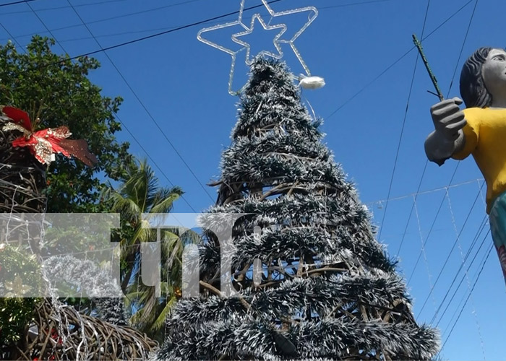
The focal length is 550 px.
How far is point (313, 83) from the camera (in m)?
5.730
